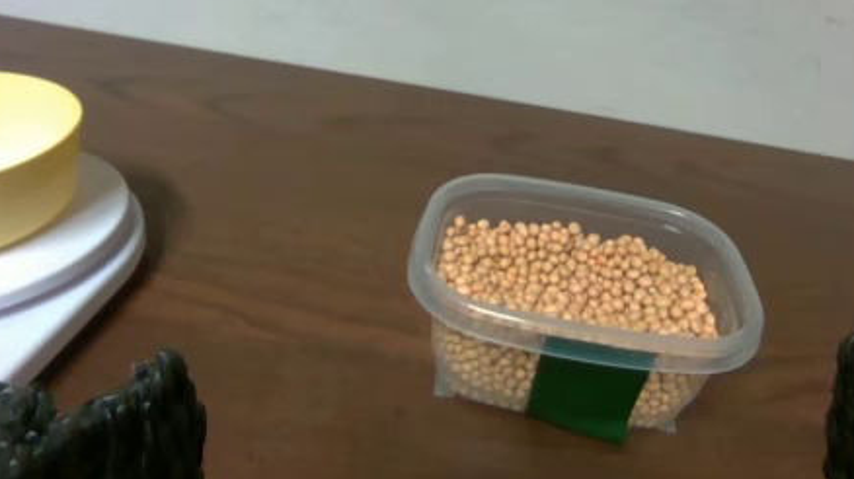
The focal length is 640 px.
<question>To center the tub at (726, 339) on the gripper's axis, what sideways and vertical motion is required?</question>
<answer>To center the tub at (726, 339) on the tool axis, the gripper moves 9.1 centimetres to the right and 9.2 centimetres down.</answer>
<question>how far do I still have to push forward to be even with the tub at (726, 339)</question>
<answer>The tub at (726, 339) lies ahead of the gripper tips, along the gripper axis, by 14.0 centimetres.</answer>
